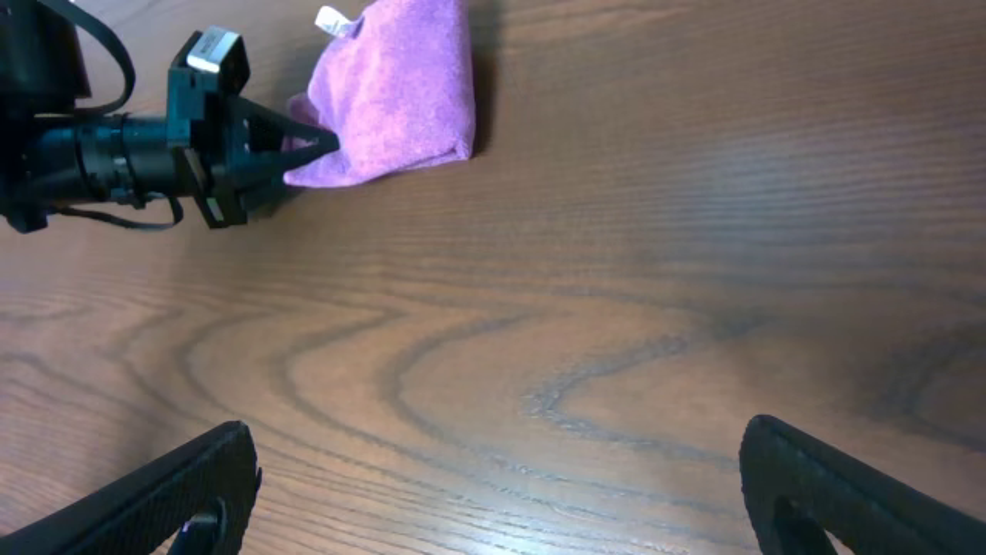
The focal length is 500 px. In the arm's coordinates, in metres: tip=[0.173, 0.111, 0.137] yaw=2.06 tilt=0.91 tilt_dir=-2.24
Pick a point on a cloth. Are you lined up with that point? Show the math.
Cloth: pixel (392, 99)
Going straight down, the gripper lands at: (641, 469)
Offset right in the picture ≈ -0.130 m
Offset up in the picture ≈ 0.223 m
Picture right, in the arm's axes = (cos(yaw), sin(yaw)) = (cos(2.06), sin(2.06)) = (-0.470, 0.883)
Picture up, in the arm's axes = (-sin(yaw), cos(yaw)) = (-0.883, -0.470)
Move = offset right · picture right + offset up · picture up = -0.130 · (-0.470, 0.883) + 0.223 · (-0.883, -0.470) = (-0.136, -0.220) m
New position = tip + move = (0.173, 0.111) + (-0.136, -0.220) = (0.037, -0.109) m
Distance to move = √((-0.136)² + (-0.220)²) = 0.259 m
Lined up (within 0.02 m)? 0.259 ≥ 0.02, so no
